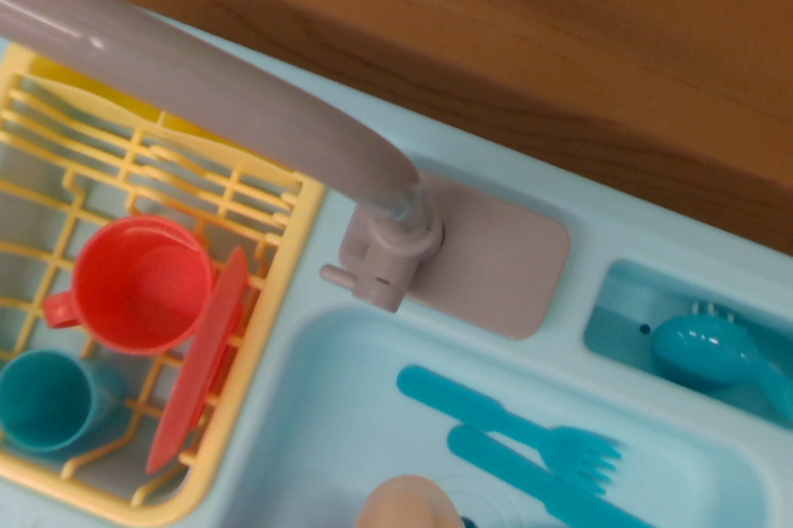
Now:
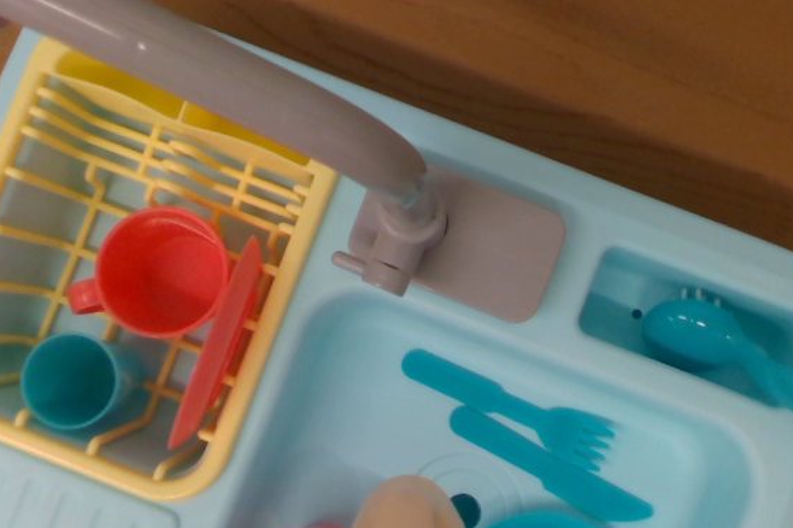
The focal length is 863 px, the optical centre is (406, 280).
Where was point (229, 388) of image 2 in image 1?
[212, 407]
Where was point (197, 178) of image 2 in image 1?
[180, 185]
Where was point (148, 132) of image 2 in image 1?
[129, 137]
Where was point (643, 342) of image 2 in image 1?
[651, 359]
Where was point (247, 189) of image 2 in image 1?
[233, 196]
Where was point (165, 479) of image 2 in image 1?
[144, 504]
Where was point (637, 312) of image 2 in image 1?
[645, 328]
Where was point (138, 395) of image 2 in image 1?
[118, 413]
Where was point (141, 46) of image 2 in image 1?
[98, 43]
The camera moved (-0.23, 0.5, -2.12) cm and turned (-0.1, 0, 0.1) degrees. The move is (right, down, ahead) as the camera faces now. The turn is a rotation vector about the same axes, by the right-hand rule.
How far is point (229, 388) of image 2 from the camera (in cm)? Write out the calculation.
Same point in image 1: (212, 407)
Lens distortion: small
With the camera's turn undone = (212, 407) rotated by (0.1, 0, -0.1) degrees = (212, 406)
Disparity in y = 406 - 388 = 18 px
Pixels from centre = 406 - 280 = 126 px
Depth = (focal length * move down - pixels from centre * move ahead) / disparity = (863 * 0.5 - 126 * (-2.12)) / 18 = (431.5 - (-267.12)) / 18 = 698.62 / 18 = 38.8 cm
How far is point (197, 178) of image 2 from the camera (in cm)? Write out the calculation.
Same point in image 1: (180, 185)
Lens distortion: small
With the camera's turn undone = (180, 185) rotated by (0.1, 0, -0.1) degrees = (180, 184)
Disparity in x = 180 - 197 = -17 px
Pixels from centre = 180 - 406 = -226 px
Depth = (focal length * move right - pixels from centre * move ahead) / disparity = (863 * (-0.23) - (-226) * (-2.12)) / (-17) = (-198.49 - 479.12) / (-17) = -677.61 / (-17) = 39.9 cm
